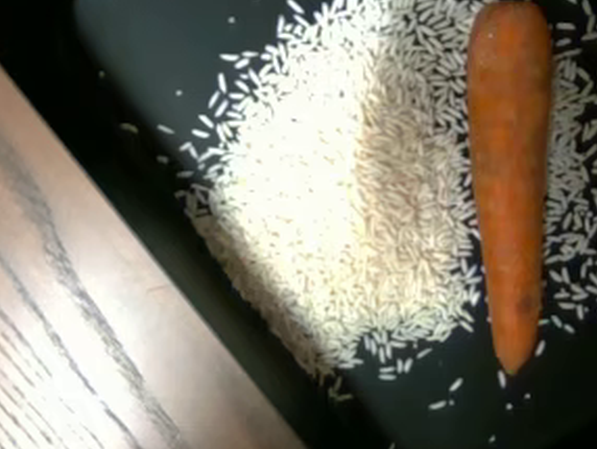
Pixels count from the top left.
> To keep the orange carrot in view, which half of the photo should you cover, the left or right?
Left
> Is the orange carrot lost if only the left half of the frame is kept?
Yes
